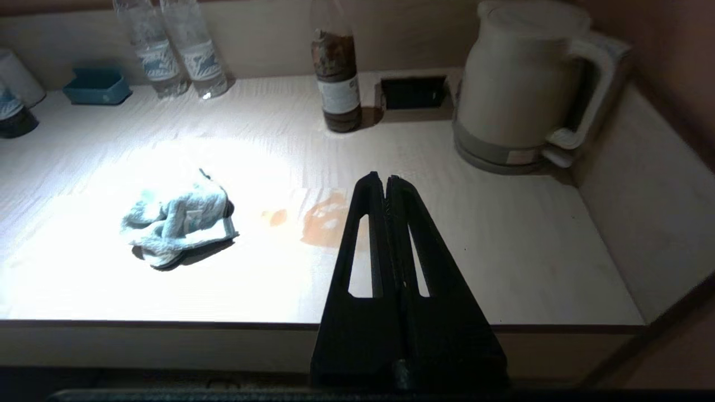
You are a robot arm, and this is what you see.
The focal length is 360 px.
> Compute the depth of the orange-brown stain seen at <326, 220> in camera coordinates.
I'd estimate 48.3cm.
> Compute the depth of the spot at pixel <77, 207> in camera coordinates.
I'd estimate 53.4cm.
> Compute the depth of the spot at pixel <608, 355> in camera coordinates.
I'd estimate 40.6cm.
